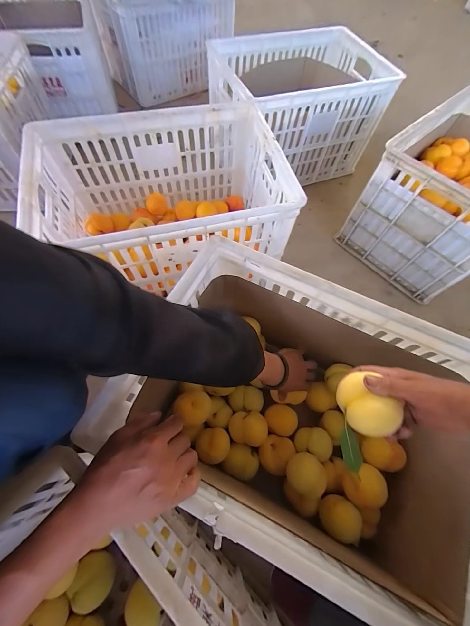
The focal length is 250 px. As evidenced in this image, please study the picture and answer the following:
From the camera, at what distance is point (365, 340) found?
0.443 metres

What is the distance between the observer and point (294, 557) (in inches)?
9.77

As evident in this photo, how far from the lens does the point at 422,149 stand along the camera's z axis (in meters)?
0.801

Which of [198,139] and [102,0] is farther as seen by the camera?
[102,0]

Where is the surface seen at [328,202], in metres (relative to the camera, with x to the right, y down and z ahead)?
(0.343, -0.404, 0.924)

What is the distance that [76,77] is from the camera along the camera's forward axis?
0.813 m

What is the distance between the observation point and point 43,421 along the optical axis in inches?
9.09

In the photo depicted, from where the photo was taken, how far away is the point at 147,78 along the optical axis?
1065 mm

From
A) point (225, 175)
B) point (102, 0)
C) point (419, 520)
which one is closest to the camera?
point (419, 520)

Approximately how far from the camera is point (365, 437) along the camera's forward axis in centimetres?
48.2

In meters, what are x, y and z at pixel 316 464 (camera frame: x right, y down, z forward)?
(0.147, 0.272, 0.453)

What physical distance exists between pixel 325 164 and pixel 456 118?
14.58 inches

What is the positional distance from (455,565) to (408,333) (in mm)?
344

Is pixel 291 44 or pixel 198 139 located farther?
pixel 291 44

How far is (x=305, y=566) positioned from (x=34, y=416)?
29.3 cm

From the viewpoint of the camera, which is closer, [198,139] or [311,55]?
[198,139]

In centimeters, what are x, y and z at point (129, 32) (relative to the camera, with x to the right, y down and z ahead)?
(-38.3, -102.3, 91.9)

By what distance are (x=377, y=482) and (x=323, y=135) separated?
0.925 metres

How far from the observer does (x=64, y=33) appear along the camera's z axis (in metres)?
0.737

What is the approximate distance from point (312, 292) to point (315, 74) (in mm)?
917

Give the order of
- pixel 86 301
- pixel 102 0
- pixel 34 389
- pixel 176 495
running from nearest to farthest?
pixel 86 301
pixel 34 389
pixel 176 495
pixel 102 0

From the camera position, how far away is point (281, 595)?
431 millimetres

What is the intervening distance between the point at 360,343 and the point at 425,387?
0.554 feet
